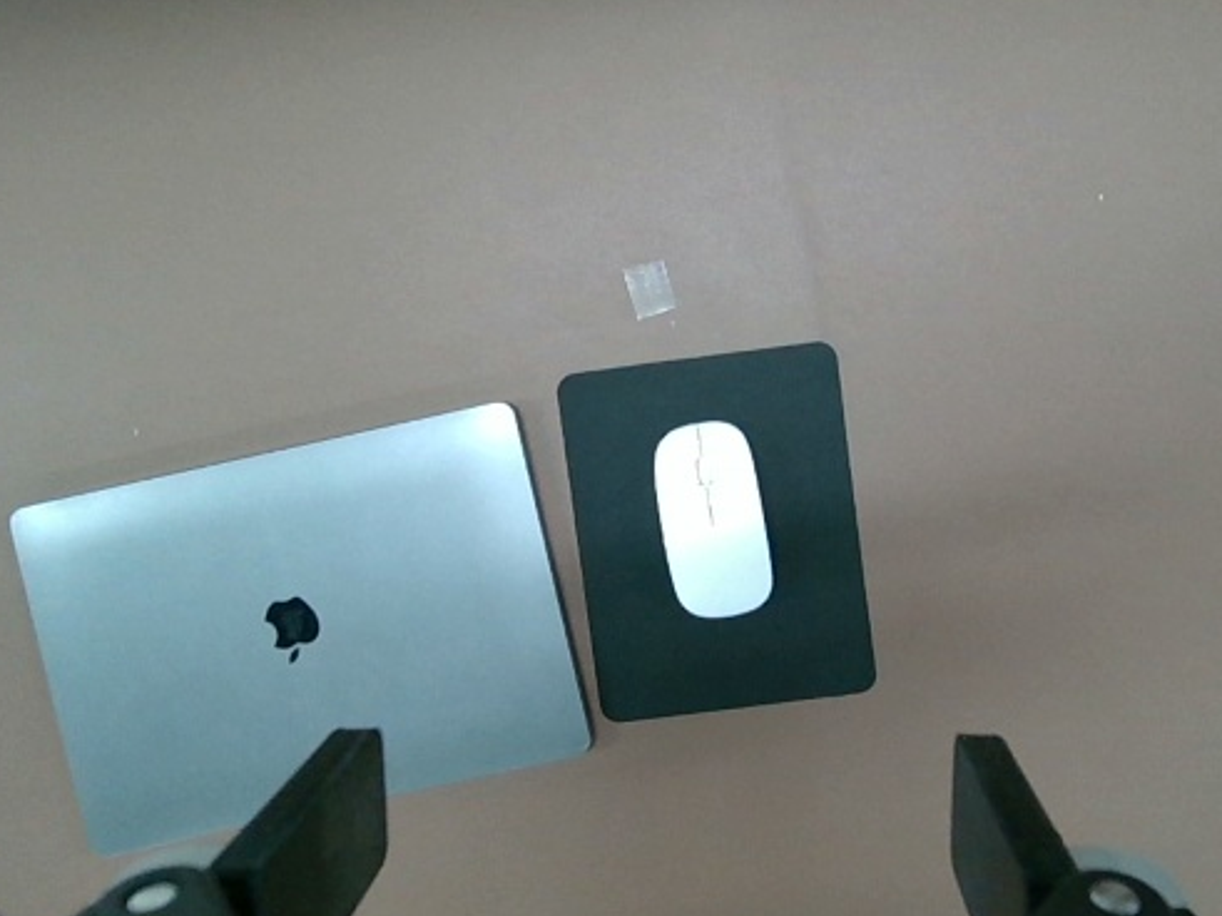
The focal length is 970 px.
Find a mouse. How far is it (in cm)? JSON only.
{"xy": [718, 521], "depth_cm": 54.5}
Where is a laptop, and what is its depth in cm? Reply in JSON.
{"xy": [304, 621], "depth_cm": 55.7}
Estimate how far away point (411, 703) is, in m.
0.56
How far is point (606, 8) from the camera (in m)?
0.55
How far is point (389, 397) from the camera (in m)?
0.56
